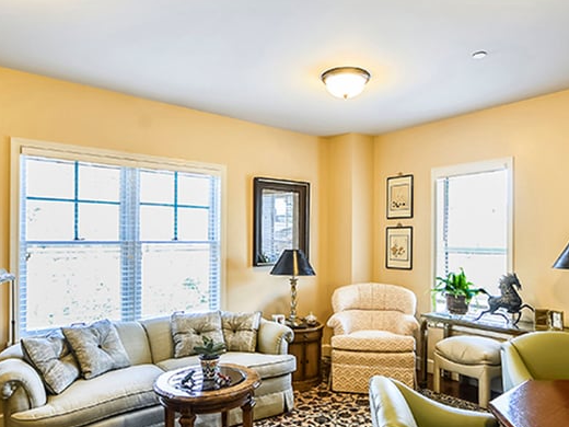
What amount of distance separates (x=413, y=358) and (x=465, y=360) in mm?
549

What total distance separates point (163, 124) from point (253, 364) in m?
2.48

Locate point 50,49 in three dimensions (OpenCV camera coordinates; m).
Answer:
(-1.62, -1.14, 3.29)

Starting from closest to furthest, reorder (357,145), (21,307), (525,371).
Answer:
1. (525,371)
2. (21,307)
3. (357,145)

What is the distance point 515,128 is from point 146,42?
3337mm

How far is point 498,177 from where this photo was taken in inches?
167

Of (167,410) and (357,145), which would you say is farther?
(357,145)

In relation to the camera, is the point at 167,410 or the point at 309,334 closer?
the point at 167,410

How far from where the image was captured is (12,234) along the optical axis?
146 inches

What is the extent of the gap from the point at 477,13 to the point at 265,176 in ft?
10.1

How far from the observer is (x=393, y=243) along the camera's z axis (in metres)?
5.23

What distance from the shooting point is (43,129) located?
3855mm

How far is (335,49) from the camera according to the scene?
9.97 feet

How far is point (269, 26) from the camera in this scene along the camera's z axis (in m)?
2.77

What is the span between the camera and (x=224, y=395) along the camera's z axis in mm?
2632

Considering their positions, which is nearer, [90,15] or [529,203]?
[90,15]

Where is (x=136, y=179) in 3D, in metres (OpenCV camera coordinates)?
(-1.38, -0.32, 4.30)

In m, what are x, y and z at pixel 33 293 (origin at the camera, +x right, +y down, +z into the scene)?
(-2.04, 0.67, 3.78)

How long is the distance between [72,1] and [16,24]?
0.57 meters

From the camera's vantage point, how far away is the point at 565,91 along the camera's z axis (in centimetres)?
365

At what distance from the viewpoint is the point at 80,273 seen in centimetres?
399

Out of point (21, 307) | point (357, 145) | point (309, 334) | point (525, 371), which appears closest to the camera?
point (525, 371)

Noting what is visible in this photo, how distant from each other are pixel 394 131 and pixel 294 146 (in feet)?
4.11
